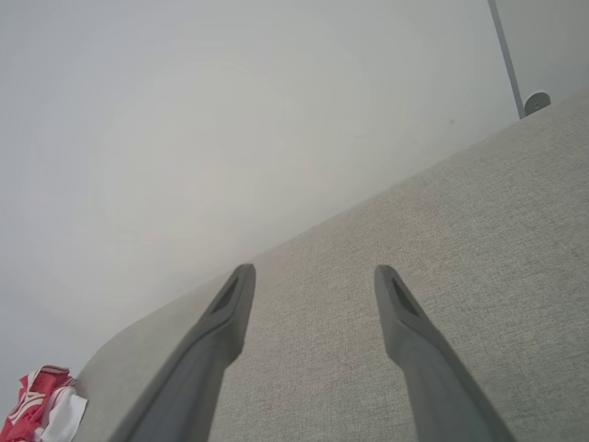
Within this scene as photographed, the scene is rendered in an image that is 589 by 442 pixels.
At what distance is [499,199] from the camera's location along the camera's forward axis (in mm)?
232

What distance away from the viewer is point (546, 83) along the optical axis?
43.3cm

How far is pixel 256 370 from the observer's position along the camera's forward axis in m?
0.266

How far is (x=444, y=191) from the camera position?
0.280 m

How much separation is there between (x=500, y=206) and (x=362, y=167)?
0.324 m

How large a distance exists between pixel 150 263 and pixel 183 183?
0.248 meters

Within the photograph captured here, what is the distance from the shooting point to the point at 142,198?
0.626 m

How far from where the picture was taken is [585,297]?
0.149m

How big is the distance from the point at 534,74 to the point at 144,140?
649 mm

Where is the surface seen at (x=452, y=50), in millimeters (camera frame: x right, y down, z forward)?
(231, -250, 425)

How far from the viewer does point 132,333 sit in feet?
1.839

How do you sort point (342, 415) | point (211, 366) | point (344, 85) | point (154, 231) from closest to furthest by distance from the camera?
1. point (211, 366)
2. point (342, 415)
3. point (344, 85)
4. point (154, 231)

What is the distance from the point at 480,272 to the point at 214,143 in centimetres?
46.9

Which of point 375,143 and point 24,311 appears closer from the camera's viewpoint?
point 375,143

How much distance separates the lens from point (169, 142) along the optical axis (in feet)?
1.811

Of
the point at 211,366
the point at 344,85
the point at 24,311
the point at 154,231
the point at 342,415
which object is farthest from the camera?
the point at 24,311

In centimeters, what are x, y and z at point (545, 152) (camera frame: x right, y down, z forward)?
(20.9, -5.7, 23.8)

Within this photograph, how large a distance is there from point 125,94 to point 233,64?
19.7cm

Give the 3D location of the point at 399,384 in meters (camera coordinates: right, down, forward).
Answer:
(0.064, 0.100, 0.181)

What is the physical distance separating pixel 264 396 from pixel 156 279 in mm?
600

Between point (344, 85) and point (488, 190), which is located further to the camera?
point (344, 85)

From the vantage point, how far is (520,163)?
0.247 m

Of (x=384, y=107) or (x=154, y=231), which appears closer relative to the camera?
(x=384, y=107)
